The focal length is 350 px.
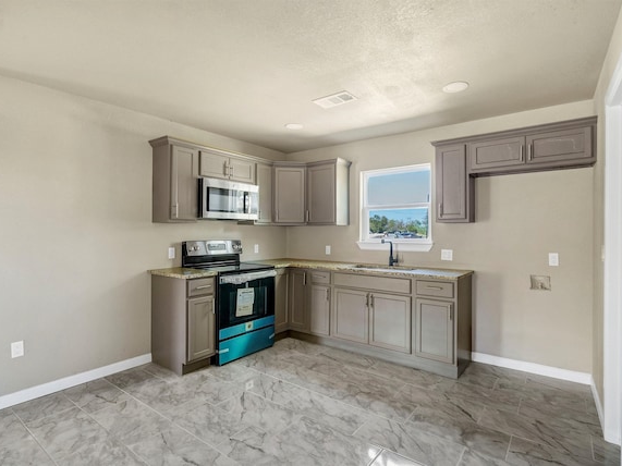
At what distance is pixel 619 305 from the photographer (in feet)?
7.29

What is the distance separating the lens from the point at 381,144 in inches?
174

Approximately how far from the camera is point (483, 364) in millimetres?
3607

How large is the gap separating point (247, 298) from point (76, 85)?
2482 mm

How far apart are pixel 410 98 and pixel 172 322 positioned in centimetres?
309

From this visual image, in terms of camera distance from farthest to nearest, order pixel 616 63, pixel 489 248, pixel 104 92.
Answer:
1. pixel 489 248
2. pixel 104 92
3. pixel 616 63

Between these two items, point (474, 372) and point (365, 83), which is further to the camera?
point (474, 372)

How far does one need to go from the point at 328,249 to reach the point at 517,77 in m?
2.96

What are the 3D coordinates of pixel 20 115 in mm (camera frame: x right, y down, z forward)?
(-2315, -934, 2827)

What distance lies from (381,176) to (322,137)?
3.00 feet

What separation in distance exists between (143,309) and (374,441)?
2593 mm

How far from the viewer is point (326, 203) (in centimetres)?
458

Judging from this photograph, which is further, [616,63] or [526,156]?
[526,156]

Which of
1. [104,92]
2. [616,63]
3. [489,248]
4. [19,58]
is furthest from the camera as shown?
[489,248]

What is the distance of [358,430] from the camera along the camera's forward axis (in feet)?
7.85

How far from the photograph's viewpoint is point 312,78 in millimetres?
2777

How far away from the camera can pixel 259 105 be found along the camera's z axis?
11.0 ft

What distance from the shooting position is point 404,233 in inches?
168

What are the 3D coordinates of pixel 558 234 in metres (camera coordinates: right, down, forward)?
(2.34, 0.01, 3.27)

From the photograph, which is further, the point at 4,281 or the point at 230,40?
the point at 4,281

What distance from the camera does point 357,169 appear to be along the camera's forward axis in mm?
4642

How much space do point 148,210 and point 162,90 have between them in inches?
49.3

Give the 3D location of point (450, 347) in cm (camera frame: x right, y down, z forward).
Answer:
(131, 108, 327)
